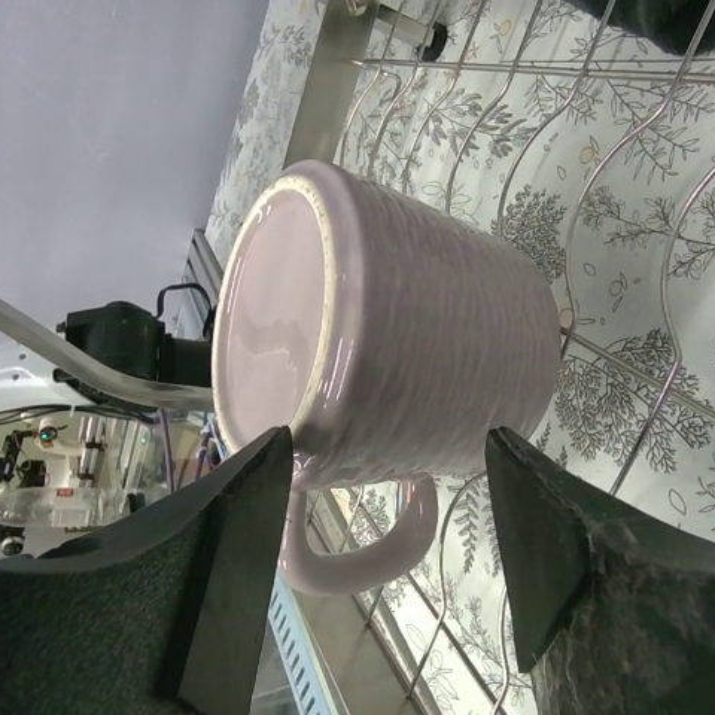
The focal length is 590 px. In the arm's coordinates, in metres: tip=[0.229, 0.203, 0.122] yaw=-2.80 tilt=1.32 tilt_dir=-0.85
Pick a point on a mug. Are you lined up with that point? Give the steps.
Mug: at (389, 331)
Spot straight below the gripper: (655, 458)
Error right in the image ≈ 0.006 m (measured parallel to the ground, though from here the point appears left of the landing spot)
Error up in the image ≈ 0.026 m
Image right, in the arm's axes = (cos(yaw), sin(yaw)) = (cos(-2.80), sin(-2.80)) = (-0.942, -0.335)
Image up, in the arm's axes = (-sin(yaw), cos(yaw)) = (0.335, -0.942)
Move = error right × image right + error up × image up = 0.006 × (-0.942, -0.335) + 0.026 × (0.335, -0.942) = (0.003, -0.027) m
Target = tip + move = (0.229, 0.203) + (0.003, -0.027) = (0.232, 0.176) m
Distance to move = √(0.003² + (-0.027)²) = 0.027 m
Lined up (within 0.02 m)? 0.027 ≥ 0.02, so no
